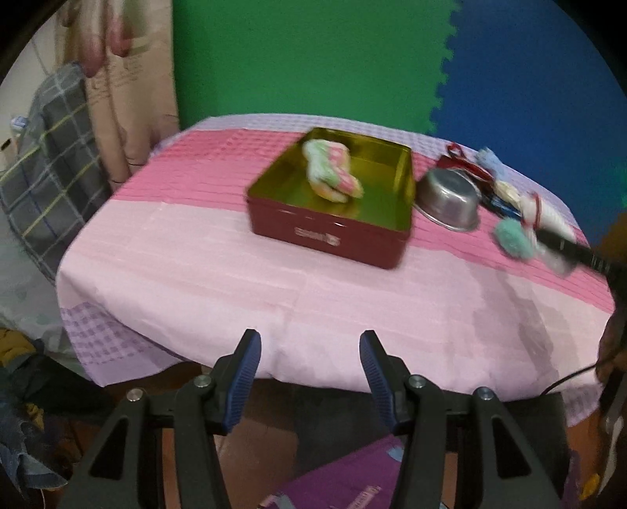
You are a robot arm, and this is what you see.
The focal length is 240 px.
From the camera's point of view, is pixel (256, 125) more than 71 cm away? No
hey which is further back, pixel (348, 331) or pixel (147, 96) pixel (147, 96)
checking depth order, pixel (192, 297) or pixel (377, 354) nearer the camera? That would be pixel (377, 354).
Quick one: pixel (157, 409) nearer the lens than pixel (365, 201)? Yes
